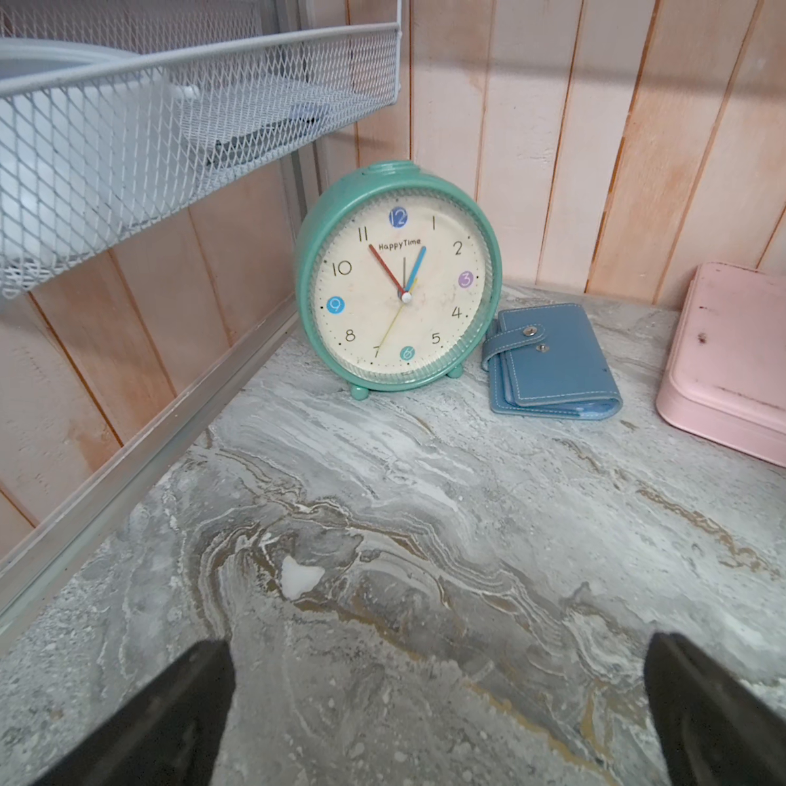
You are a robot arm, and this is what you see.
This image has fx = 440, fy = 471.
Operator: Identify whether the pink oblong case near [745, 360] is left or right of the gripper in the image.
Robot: right
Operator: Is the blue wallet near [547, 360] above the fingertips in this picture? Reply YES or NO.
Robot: YES
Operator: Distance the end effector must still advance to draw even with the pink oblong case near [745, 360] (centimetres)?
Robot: 20.1 centimetres
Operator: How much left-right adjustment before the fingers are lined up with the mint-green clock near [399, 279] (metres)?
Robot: left 0.023 metres
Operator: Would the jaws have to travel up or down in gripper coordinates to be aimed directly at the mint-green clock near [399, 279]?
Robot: up
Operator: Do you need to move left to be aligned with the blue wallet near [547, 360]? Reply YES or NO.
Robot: NO
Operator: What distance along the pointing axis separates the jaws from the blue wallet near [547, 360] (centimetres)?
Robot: 21.6 centimetres
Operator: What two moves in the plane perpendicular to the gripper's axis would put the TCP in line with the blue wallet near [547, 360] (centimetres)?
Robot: right 7.4 centimetres, down 2.4 centimetres
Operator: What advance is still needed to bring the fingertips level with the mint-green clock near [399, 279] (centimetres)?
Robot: 20.0 centimetres
